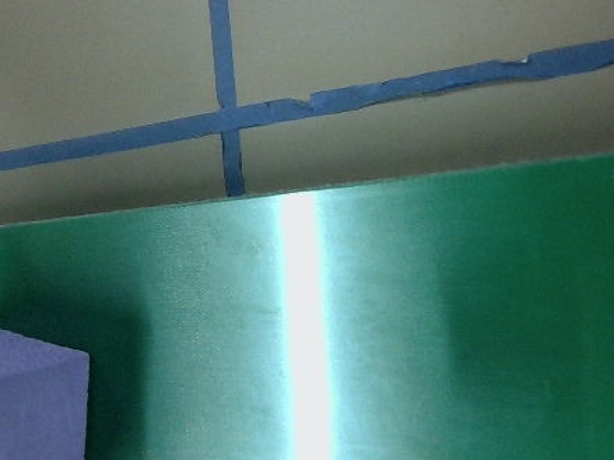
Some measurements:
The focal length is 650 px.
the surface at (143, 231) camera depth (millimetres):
229
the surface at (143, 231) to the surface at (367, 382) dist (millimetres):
94
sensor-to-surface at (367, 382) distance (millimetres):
193
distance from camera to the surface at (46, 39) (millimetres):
343
